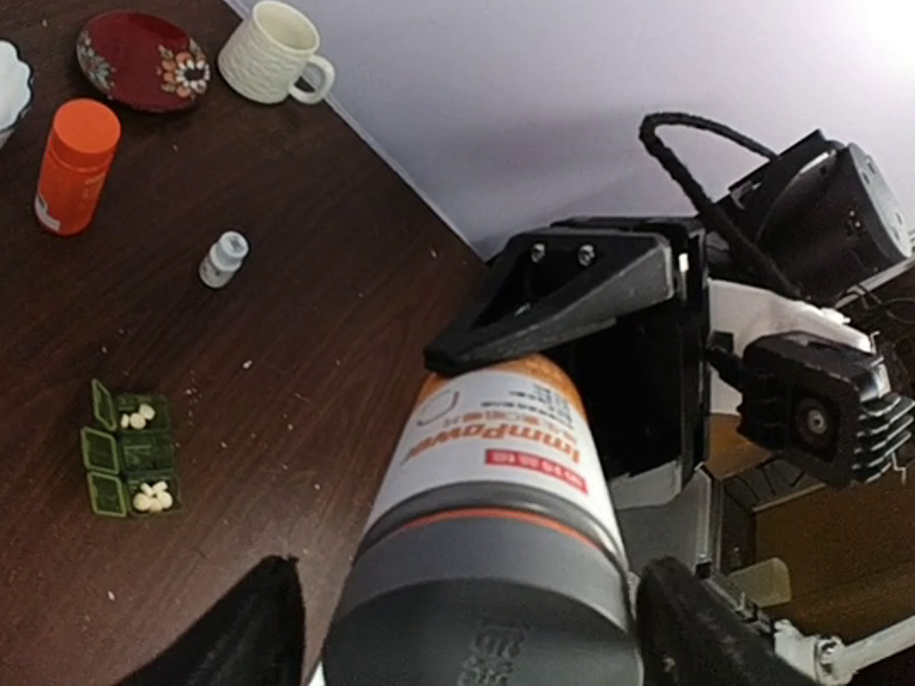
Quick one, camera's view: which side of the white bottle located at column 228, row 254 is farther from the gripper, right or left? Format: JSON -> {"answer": "left"}
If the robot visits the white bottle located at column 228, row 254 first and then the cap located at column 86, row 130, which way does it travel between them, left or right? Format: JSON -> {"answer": "left"}
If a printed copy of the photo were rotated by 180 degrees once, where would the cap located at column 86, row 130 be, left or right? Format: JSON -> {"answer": "right"}
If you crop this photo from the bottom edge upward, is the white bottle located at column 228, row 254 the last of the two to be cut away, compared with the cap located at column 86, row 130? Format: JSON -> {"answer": "no"}
